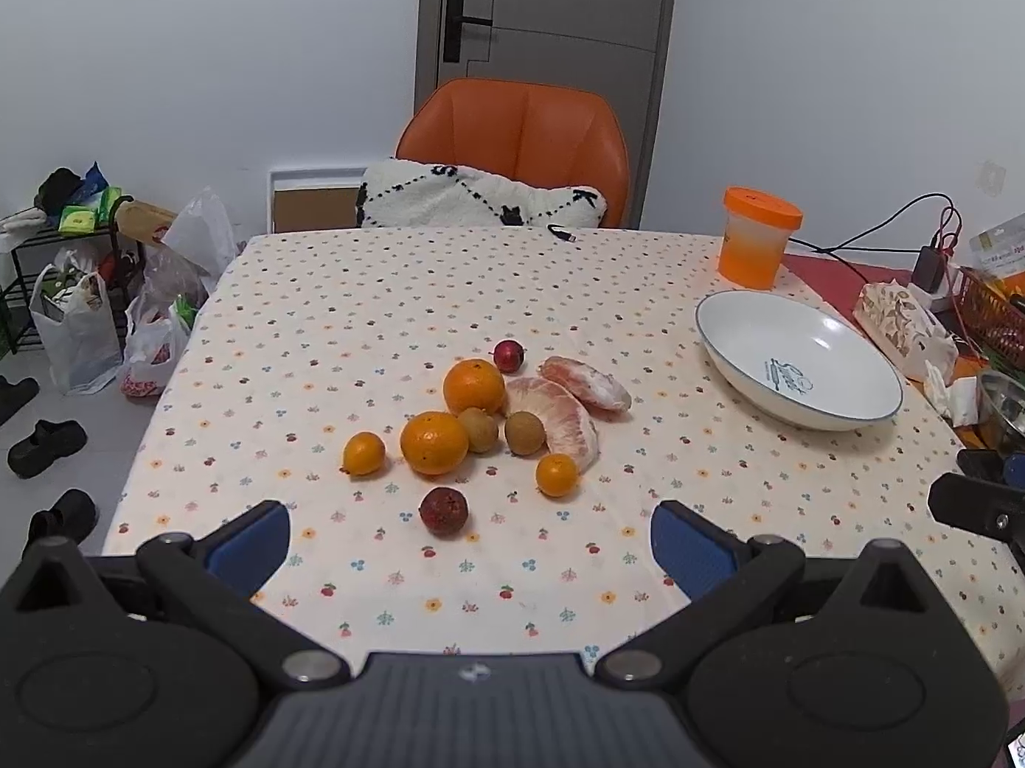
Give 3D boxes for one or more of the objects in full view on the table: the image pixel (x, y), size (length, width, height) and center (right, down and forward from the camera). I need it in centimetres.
orange fruit: [557, 475], [2.4, 1.5, 2.2], [2.5, 5.6, 31.5] cm
orange fruit: [432, 443], [3.7, 2.4, 3.2], [-4.5, 3.9, 31.6] cm
orange fruit: [364, 453], [2.2, 2.1, 1.9], [-8.6, 4.5, 31.1] cm

